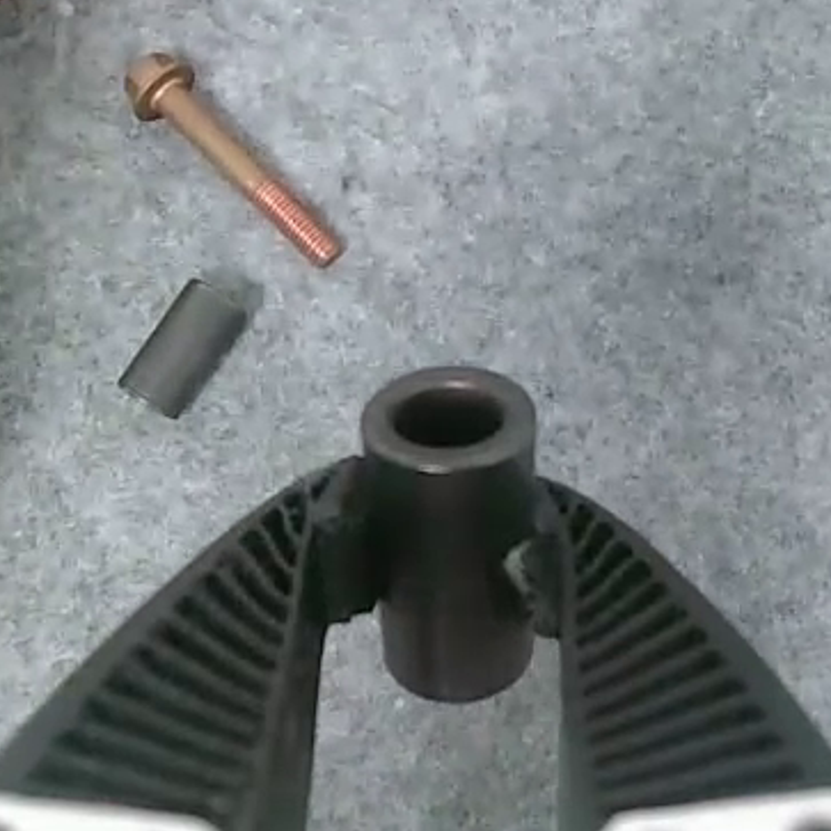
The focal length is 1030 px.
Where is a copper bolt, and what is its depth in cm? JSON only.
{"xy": [156, 83], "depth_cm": 28.1}
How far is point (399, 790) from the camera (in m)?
0.258
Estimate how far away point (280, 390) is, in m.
0.279
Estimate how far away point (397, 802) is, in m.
0.257
